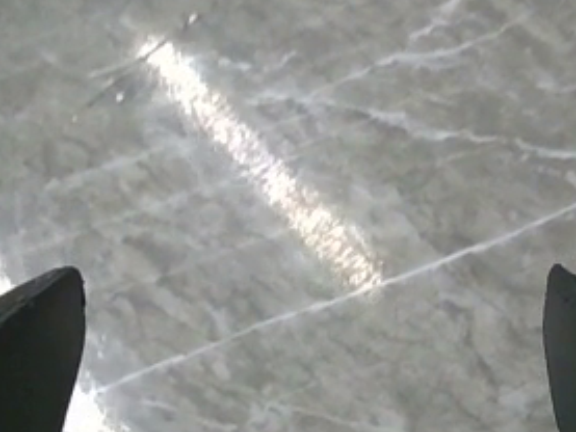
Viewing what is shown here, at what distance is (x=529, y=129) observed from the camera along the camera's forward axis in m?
0.389

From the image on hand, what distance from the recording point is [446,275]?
1.231 feet

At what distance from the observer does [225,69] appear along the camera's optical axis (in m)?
0.423

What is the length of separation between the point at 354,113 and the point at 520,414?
162mm

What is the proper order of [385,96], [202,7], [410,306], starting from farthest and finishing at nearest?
[202,7] → [385,96] → [410,306]

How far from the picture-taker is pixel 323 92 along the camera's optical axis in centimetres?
41.1

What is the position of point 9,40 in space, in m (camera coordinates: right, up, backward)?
(-0.150, 0.095, -0.448)

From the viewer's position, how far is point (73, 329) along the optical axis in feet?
0.485

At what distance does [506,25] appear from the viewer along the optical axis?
0.407 m

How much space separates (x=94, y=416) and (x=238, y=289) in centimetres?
8.6

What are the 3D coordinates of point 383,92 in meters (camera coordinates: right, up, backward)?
(0.048, 0.062, -0.407)

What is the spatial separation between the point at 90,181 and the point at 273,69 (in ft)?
0.355

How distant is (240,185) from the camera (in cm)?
40.3

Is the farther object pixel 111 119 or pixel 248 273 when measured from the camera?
pixel 111 119

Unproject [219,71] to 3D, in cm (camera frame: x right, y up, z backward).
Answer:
(-3.5, 7.5, -42.3)

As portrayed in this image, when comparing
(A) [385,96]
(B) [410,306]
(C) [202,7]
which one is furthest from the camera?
(C) [202,7]

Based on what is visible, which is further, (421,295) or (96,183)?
(96,183)

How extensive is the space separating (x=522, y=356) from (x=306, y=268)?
0.106 meters

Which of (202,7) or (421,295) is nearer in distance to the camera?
(421,295)

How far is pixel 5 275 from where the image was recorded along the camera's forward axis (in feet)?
1.341

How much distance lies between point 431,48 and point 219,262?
0.151 m

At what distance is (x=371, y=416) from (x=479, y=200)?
0.112m

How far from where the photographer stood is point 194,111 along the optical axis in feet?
1.373
